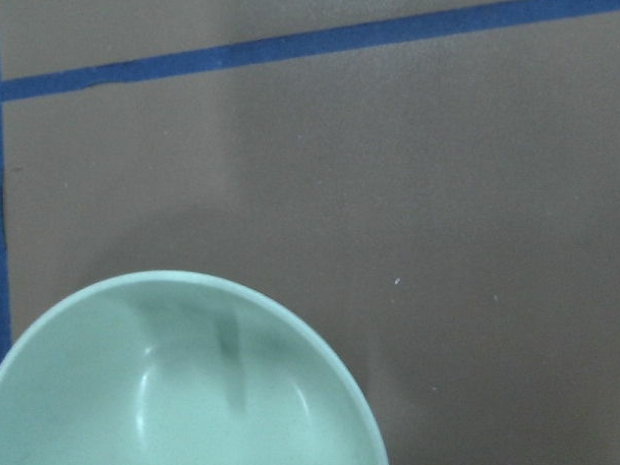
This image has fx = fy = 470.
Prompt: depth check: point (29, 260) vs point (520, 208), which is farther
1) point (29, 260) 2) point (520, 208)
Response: 1)

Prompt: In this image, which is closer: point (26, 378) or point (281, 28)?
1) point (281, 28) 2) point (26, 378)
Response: 2)

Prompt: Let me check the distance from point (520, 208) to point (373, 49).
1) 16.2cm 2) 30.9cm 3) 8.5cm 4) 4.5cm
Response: 3)

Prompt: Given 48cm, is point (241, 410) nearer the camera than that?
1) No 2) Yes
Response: 2)

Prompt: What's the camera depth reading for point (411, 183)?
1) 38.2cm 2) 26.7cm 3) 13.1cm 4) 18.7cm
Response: 4)

